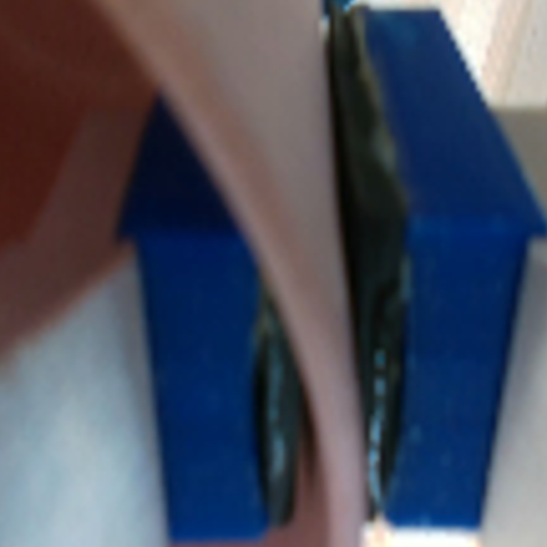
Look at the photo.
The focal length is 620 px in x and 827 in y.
Question: What depth would a depth sensor at the camera report for the surface at (473,43) in metres? Answer in a sentence.
Answer: The surface at (473,43) lies at roughly 0.628 meters from the camera.

Question: Camera-to-surface at (509,88) range in metres? Tell me briefly.
Answer: The scene depth at the surface at (509,88) is 0.643 meters.

Question: I'd like the distance from the camera to the surface at (539,78). (Unit: metres) Answer in a sentence.
Answer: The surface at (539,78) appears at a camera distance of 0.642 meters.

Question: I'm wondering how far the surface at (539,58) is from the surface at (509,88). (Unit: metres) Answer in a sentence.
Answer: The distance of the surface at (509,88) from the surface at (539,58) is about 0.036 meters.

